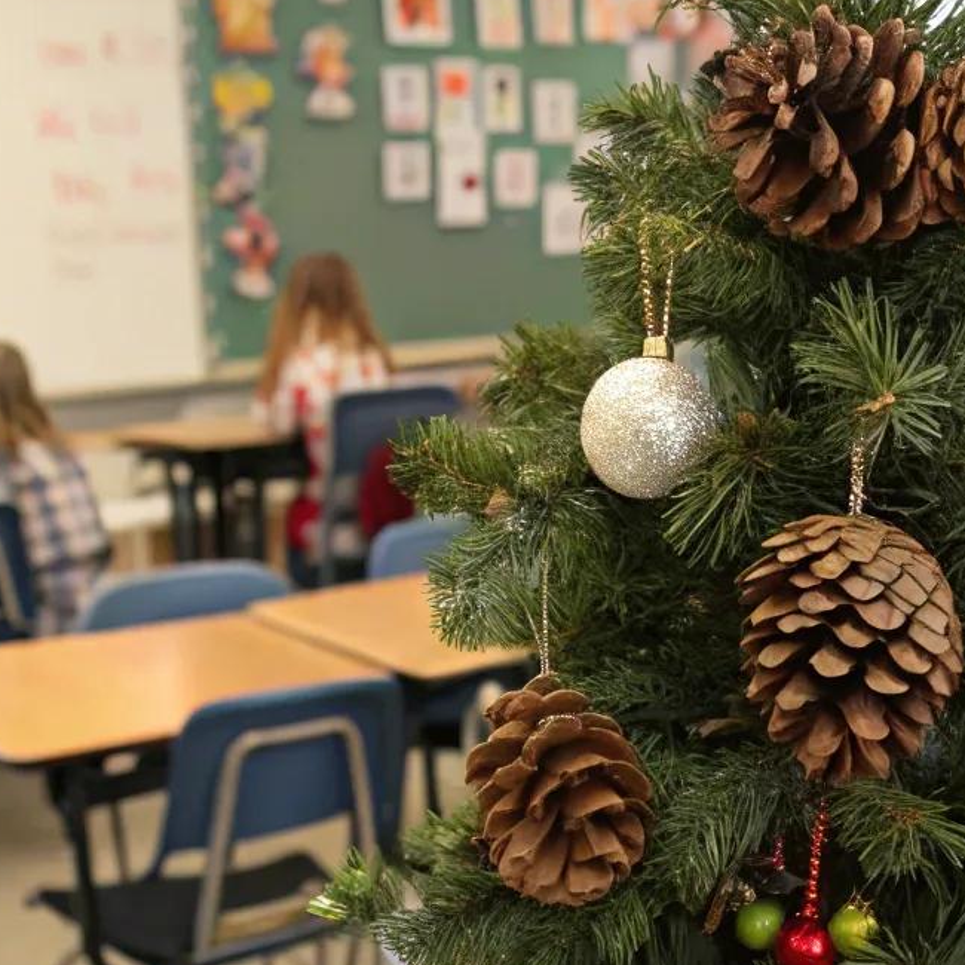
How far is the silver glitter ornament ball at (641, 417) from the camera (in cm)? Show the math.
Edge pixels: (648, 351), (648, 501)
Actual size ≈ 7.1 cm
Apparent size = 501 − 351 = 150 px
Focal length ≈ 1780 px
Depth = focal length × actual size ÷ apparent size = 1780 × 7.1 ÷ 150 = 84.3 cm
